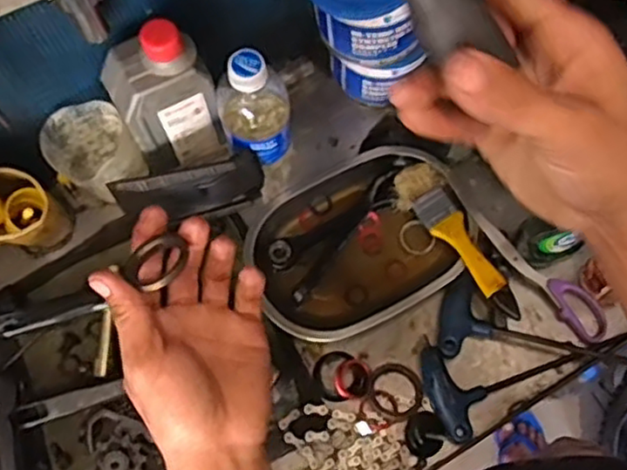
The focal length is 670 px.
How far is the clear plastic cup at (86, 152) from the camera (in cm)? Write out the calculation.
Edges: (54, 111), (114, 204)
Physical size ~ 10.2 cm
Size in pixels = sqrt((114 - 54)**2 + (204 - 111)**2) = 111 px
Depth = focal length * physical size / size in pixels = 670 * 10.2 / 111 = 61.6 cm
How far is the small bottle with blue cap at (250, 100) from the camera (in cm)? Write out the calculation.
Edges: (256, 50), (263, 167)
Physical size ~ 10.7 cm
Size in pixels = sqrt((263 - 256)**2 + (167 - 50)**2) = 117 px
Depth = focal length * physical size / size in pixels = 670 * 10.7 / 117 = 61.3 cm
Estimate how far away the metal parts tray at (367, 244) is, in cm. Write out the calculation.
Edges: (259, 269), (443, 164)
Physical size ~ 20.3 cm
Size in pixels = sqrt((443 - 259)**2 + (269 - 164)**2) = 212 px
Depth = focal length * physical size / size in pixels = 670 * 20.3 / 212 = 64.2 cm
